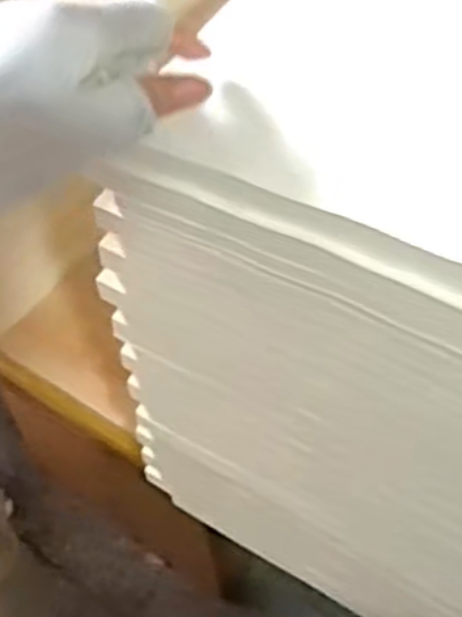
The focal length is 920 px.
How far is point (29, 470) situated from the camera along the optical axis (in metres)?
1.628

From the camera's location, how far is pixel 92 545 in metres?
1.544

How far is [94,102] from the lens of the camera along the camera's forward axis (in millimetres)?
350

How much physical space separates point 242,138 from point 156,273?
10.4 centimetres

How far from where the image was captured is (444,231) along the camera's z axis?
1.235 ft

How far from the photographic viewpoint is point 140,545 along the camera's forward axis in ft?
5.033

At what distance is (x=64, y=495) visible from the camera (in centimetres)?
160.1

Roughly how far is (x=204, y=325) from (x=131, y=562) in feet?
3.675

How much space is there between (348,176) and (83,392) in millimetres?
466

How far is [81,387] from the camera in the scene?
0.802 meters

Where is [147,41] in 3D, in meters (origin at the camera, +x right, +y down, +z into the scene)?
(-0.034, -0.109, 0.369)

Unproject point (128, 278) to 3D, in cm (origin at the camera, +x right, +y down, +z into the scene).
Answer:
(-5.4, -1.7, 48.9)

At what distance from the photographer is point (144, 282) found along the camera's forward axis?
1.590 feet

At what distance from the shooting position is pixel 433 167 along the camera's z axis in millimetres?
400

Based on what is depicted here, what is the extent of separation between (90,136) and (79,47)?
0.035 m

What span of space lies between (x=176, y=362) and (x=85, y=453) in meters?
1.103

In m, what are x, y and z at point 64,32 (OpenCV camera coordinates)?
(-0.064, -0.107, 0.350)
